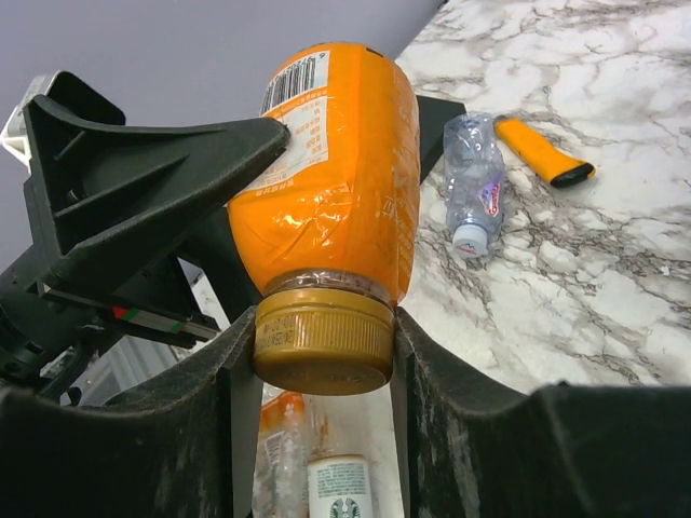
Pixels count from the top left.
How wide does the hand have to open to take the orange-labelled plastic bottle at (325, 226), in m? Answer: 0.060 m
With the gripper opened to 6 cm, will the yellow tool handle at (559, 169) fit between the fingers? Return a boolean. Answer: true
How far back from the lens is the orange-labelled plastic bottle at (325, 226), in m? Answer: 0.115 m
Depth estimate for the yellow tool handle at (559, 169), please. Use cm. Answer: 41.1 cm
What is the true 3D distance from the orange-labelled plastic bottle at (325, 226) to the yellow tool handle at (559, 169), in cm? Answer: 37.3 cm
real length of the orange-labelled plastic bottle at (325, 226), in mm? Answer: 114 mm
